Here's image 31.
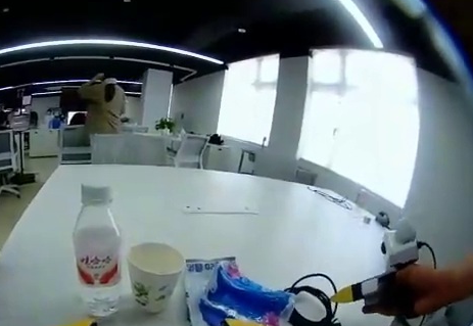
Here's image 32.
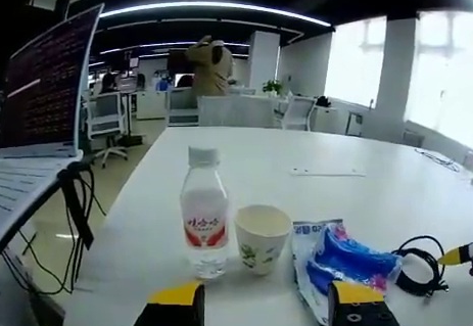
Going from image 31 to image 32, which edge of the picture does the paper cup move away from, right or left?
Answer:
left
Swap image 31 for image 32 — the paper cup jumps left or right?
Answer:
right
